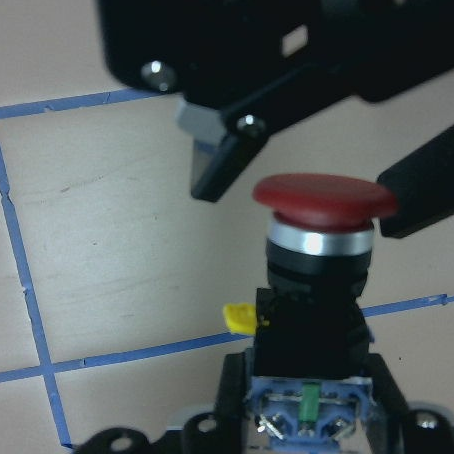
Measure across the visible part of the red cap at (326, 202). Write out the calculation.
True span ≈ 4.4 cm
Edge pixels: (254, 198), (397, 207)
Apparent span = √((397 − 254)² + (207 − 198)²) = 143 px
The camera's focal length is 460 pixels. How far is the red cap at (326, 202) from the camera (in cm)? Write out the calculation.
Depth = focal length × true span ÷ apparent span = 460 × 4.4 ÷ 143 = 14.2 cm
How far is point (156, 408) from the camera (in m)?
0.457
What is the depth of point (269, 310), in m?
0.142
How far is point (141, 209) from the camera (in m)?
0.423
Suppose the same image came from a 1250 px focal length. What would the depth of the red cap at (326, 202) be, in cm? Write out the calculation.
Depth = focal length × true span ÷ apparent span = 1250 × 4.4 ÷ 143 = 38.5 cm
